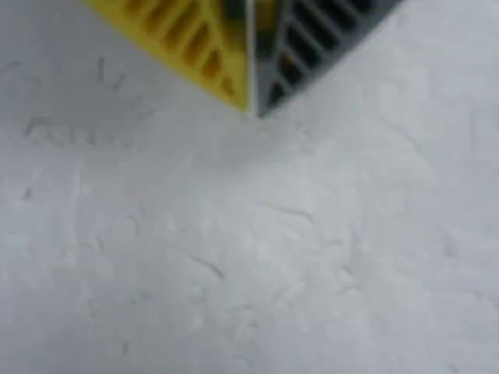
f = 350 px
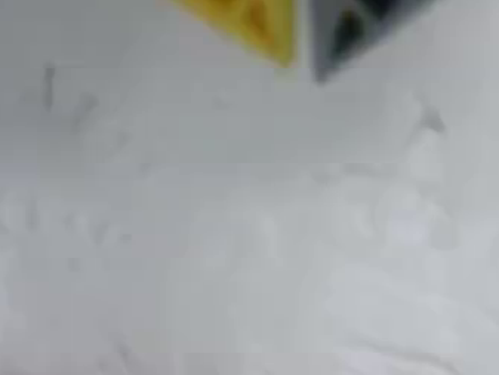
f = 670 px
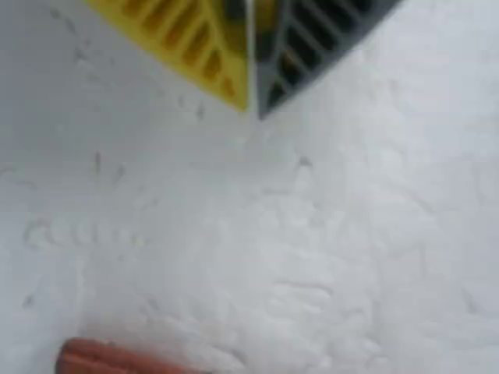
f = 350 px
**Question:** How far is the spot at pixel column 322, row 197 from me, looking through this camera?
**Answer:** Depth: 14.3 centimeters.

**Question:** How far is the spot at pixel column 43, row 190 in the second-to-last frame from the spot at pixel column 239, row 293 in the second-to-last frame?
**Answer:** My estimate is 4.4 centimeters.

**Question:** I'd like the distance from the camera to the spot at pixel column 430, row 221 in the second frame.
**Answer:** It's 13.2 centimeters away.

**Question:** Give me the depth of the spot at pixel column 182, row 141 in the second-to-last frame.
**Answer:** The depth is 13.6 centimeters.

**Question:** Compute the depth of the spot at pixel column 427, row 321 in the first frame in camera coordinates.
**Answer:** 14.2 centimeters from the camera.

